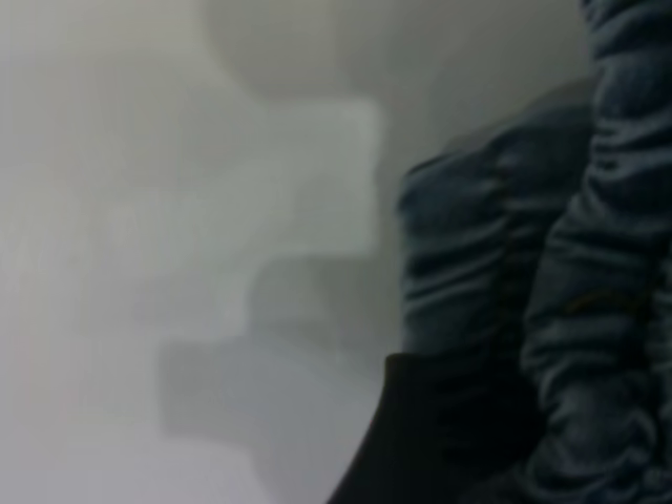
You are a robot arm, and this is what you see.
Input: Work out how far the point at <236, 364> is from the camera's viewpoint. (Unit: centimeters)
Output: 14.4 centimetres
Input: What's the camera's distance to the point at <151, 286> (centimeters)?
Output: 14.1 centimetres
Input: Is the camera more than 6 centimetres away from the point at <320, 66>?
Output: Yes
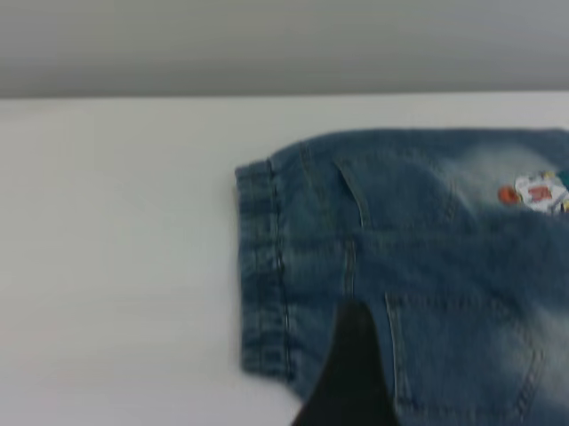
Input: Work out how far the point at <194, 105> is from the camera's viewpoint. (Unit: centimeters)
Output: 72.8 centimetres
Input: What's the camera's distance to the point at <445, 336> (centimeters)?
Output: 51.5 centimetres
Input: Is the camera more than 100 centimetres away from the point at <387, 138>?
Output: No
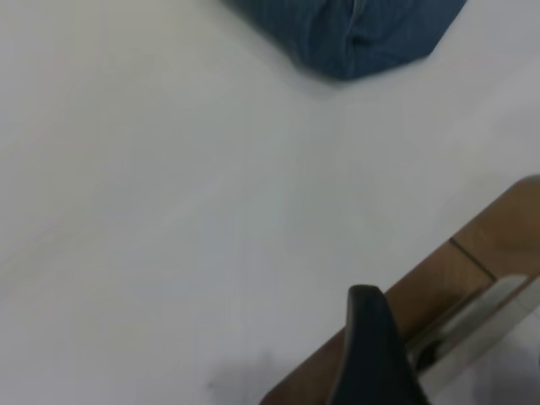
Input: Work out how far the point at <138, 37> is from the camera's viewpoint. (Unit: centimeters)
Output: 52.3 centimetres
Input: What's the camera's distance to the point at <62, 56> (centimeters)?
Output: 51.5 centimetres
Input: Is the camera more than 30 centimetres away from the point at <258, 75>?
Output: Yes
